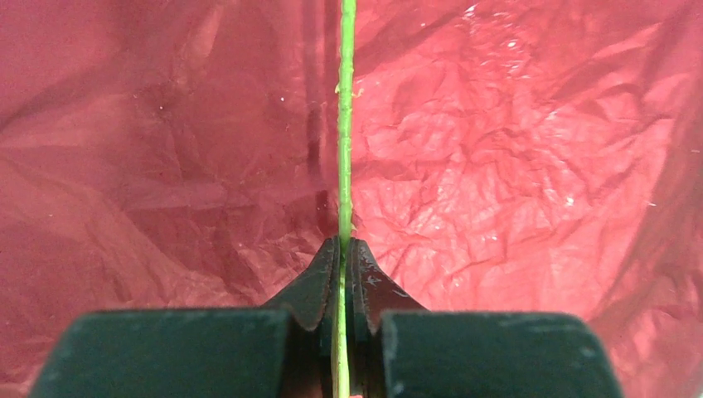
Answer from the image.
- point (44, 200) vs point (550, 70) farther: point (550, 70)
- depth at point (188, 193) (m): 0.138
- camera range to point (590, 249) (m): 0.189
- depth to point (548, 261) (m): 0.190
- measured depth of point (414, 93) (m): 0.148
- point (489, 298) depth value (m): 0.187
